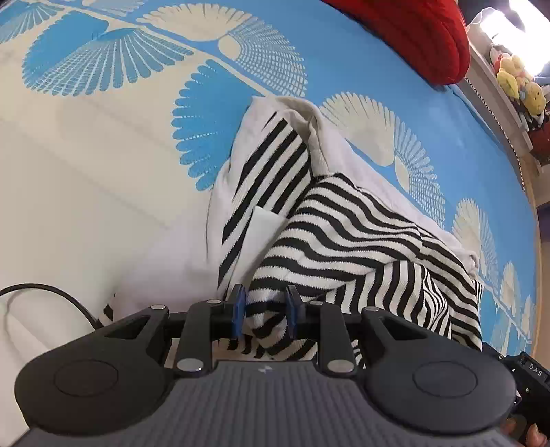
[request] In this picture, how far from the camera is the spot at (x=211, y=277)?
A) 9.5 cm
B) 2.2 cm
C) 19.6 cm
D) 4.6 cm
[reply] C
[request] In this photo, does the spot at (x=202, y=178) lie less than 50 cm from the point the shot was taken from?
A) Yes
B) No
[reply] A
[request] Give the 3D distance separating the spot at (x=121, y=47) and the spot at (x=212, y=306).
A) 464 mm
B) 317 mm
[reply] B
